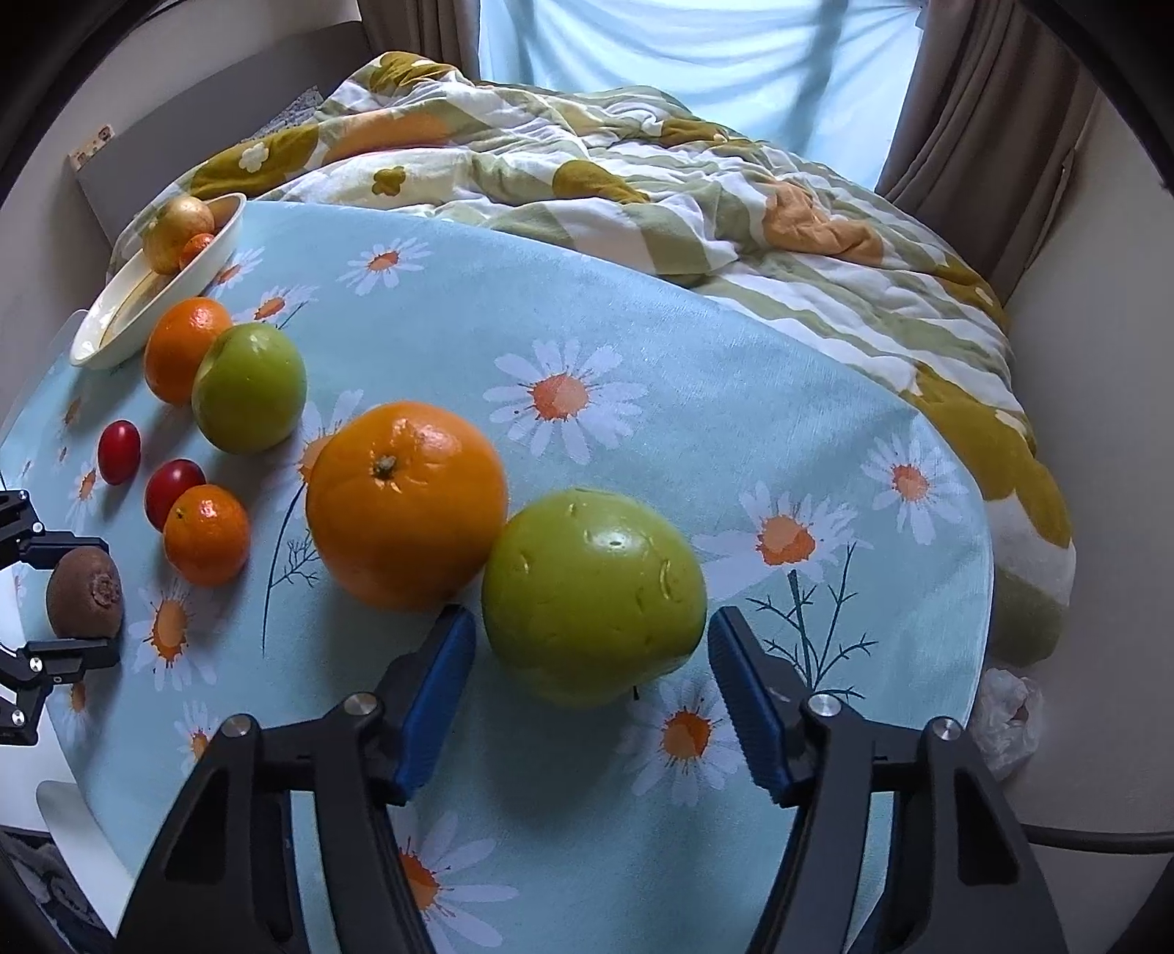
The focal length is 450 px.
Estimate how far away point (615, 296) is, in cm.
19.7
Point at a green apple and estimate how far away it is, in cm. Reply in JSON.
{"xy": [595, 595], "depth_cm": 8.6}
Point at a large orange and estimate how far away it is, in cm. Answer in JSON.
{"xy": [406, 505], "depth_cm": 9.8}
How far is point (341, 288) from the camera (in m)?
0.201
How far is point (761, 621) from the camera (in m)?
0.134
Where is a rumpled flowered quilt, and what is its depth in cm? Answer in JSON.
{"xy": [661, 184], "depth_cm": 59.4}
